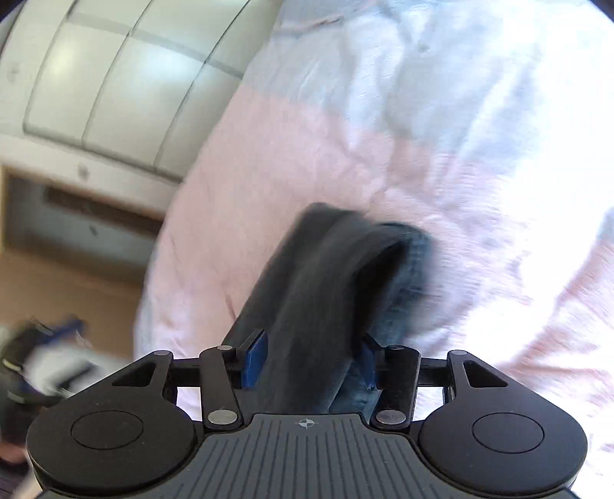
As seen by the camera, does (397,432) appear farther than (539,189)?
No

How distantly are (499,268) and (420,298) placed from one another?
6.2cm

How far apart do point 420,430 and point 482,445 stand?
0.049ft

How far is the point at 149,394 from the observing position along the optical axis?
0.193ft

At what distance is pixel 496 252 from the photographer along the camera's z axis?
0.174 meters

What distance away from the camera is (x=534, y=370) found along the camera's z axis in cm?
12.7

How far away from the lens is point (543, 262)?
0.143 m

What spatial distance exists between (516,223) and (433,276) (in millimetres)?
76

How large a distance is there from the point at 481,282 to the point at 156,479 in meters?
0.208

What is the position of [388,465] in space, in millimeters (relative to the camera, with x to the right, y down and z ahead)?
(14, 37, 42)

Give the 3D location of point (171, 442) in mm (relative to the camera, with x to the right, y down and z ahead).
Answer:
(-29, 36, 45)

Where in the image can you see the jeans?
(319, 292)

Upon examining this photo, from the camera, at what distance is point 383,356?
0.094 meters

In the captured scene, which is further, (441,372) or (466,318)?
(466,318)

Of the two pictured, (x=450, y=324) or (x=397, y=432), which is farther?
(x=450, y=324)

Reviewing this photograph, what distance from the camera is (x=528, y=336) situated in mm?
139

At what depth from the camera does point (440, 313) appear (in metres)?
0.192

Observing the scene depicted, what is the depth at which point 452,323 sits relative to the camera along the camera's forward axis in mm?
185
